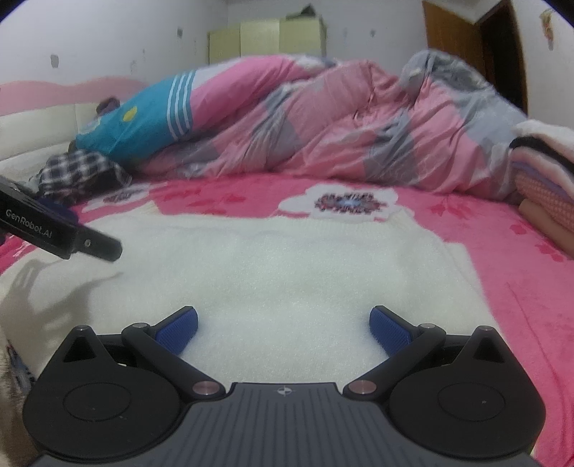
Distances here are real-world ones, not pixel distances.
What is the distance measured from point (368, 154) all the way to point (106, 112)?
115.8 centimetres

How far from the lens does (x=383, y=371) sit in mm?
63

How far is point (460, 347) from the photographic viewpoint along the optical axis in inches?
2.85

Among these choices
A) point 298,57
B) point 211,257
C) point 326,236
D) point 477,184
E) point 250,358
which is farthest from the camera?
point 298,57

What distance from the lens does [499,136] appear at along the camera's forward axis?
0.440 m

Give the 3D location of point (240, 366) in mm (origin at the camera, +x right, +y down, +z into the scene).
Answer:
(-19, 51, 107)

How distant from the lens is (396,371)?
6.2 cm

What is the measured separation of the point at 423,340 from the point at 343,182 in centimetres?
54.0

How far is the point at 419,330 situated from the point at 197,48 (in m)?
2.577

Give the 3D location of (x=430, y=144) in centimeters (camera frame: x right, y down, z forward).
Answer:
(31.6, -22.2, 49.1)

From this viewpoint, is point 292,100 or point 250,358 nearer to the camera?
point 250,358

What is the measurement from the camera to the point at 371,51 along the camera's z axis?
1924 mm

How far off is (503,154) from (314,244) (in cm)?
56.2

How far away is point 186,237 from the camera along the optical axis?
0.686 ft

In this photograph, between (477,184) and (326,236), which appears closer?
(326,236)

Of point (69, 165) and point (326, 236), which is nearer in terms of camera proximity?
point (326, 236)

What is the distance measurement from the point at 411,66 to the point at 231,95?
52.7 centimetres

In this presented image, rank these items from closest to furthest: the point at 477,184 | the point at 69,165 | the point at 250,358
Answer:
1. the point at 250,358
2. the point at 477,184
3. the point at 69,165

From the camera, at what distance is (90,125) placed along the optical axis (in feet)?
2.126

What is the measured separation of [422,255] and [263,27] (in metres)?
2.459

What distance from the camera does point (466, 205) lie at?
446mm

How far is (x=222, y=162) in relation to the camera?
67.2cm

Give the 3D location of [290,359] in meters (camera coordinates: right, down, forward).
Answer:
(0.003, 0.049, 0.111)
